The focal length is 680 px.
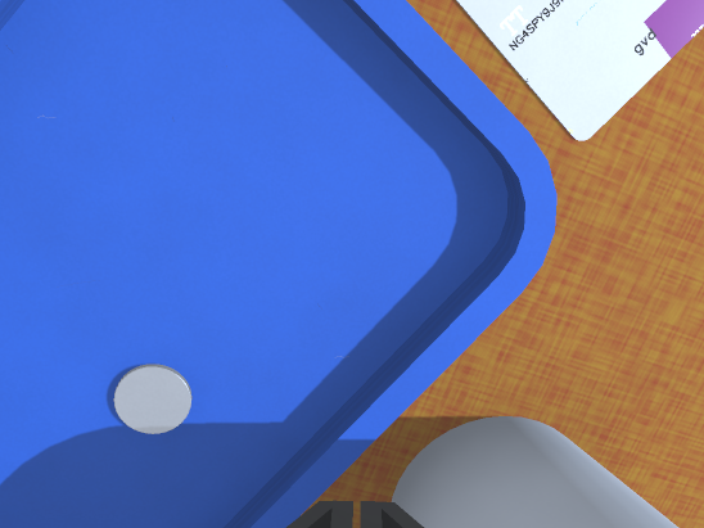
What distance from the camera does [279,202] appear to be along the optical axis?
16.3cm

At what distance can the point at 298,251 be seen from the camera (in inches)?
6.58

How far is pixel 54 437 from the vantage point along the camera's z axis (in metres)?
0.173

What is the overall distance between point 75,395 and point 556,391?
12.8 centimetres

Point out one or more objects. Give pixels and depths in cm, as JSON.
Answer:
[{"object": "coin", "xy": [153, 398], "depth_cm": 17.1}, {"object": "tray", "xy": [131, 234], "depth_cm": 16.1}]

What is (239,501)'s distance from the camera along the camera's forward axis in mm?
185

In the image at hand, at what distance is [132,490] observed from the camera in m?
0.180

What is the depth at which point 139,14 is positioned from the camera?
148mm

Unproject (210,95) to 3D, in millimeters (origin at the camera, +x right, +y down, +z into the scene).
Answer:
(-32, -38, 154)

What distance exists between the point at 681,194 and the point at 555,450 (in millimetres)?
75

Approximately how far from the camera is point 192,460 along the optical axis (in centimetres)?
18.0

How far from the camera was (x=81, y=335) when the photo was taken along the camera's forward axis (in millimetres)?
166

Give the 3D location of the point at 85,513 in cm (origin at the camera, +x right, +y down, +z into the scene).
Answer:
(-7.0, 6.6, 18.0)
